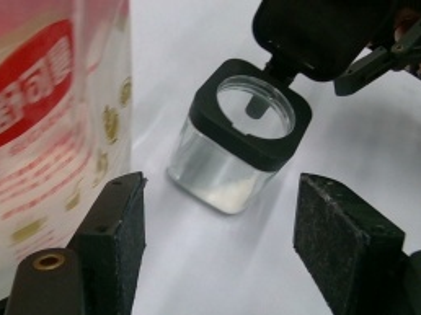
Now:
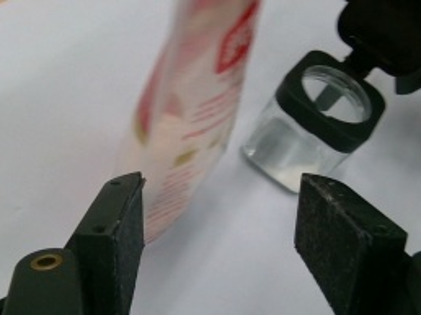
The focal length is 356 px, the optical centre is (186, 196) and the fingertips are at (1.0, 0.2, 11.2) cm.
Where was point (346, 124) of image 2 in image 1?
[267, 141]
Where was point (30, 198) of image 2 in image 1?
out of view
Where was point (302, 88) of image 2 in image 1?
[217, 105]
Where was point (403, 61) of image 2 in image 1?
[328, 63]
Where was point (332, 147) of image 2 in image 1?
[254, 167]
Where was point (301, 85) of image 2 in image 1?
[216, 101]
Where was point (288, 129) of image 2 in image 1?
[213, 147]
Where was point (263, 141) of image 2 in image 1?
[191, 159]
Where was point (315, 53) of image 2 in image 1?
[233, 61]
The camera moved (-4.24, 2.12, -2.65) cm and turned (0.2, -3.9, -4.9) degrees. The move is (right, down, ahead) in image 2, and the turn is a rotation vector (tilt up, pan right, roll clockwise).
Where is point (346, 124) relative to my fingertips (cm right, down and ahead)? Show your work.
Same point in image 1: (267, 141)
Lens distortion: small
With the camera's turn undone = (267, 141) rotated by (-0.2, 3.9, 4.9) degrees = (297, 150)
Parallax in x = 297 - 346 = -49 px
Pixels from centre = 297 - 186 = 111 px
Depth = (focal length · move right - pixels from centre · move ahead) / parallax = (356 · (-4.24) - 111 · (-2.65)) / (-49) = (-1509.44 - (-294.15)) / (-49) = -1215.29 / (-49) = 24.8 cm
Right of the camera = (x - centre x) · depth / focal length = (346 - 186) · 24.8 / 356 = 11.1 cm
Down from the camera = (y - centre y) · depth / focal length = (124 - 196) · 24.8 / 356 = -5.0 cm
Offset = (right, down, depth) - fingertips = (11.1, -5.0, 24.8) - (1.0, 0.2, 11.2) = (10.1, -5.2, 13.6) cm
If I closed now, would that point be between the fingertips? no
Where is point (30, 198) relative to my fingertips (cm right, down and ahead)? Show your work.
Same point in image 1: out of view, so can't triangulate
Estimated depth ≈ 24.3 cm
Right of the camera = (x - centre x) · depth / focal length = (30 - 186) · 24.3 / 356 = -10.6 cm
Down from the camera = (y - centre y) · depth / focal length = (198 - 196) · 24.3 / 356 = 0.1 cm
Offset = (right, down, depth) - fingertips = (-10.6, 0.1, 24.3) - (1.0, 0.2, 11.2) = (-11.6, -0.1, 13.1) cm
If I closed now, would that point be between the fingertips? no
